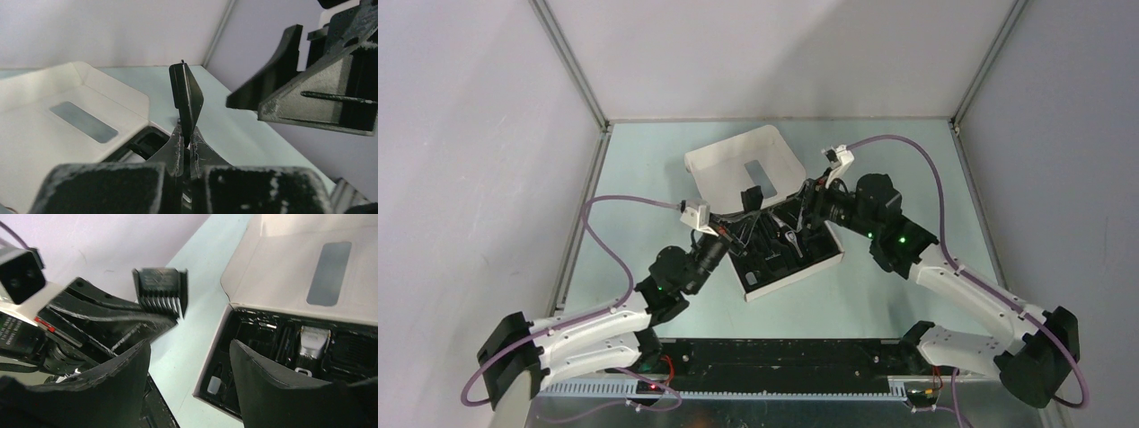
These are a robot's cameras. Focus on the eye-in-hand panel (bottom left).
The slim silver-and-black clipper seen at 312,341 lies roughly 11in from the fingertips.
Along the tool axis, the flat black plastic comb attachment seen at 161,291 sits beyond the tool tip by 2in.
The side-to-side move that centers the gripper on the flat black plastic comb attachment seen at 161,291 is 1in left.
